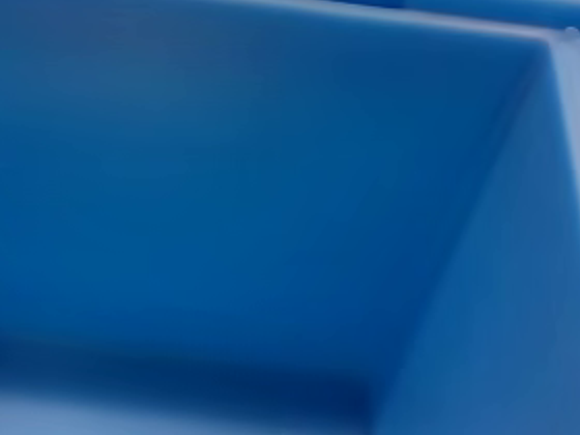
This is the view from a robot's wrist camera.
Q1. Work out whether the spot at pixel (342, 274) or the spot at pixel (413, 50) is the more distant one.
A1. The spot at pixel (342, 274).

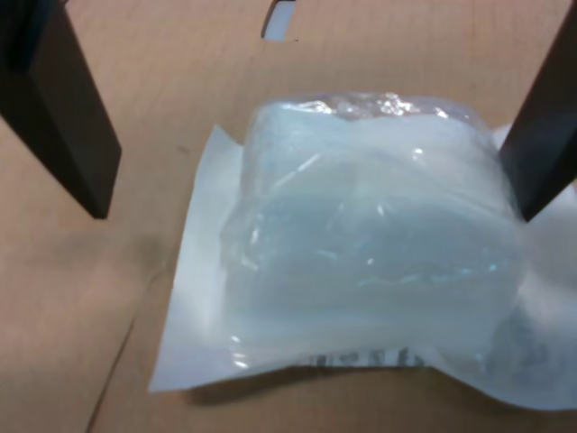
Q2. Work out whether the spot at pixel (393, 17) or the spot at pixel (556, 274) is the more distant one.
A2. The spot at pixel (393, 17).

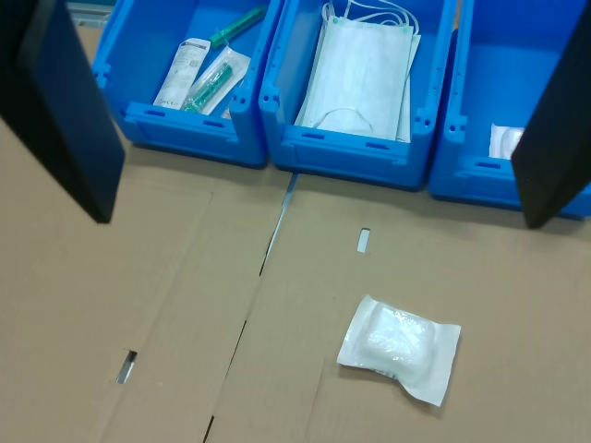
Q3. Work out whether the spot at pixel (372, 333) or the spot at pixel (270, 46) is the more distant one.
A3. The spot at pixel (270, 46).

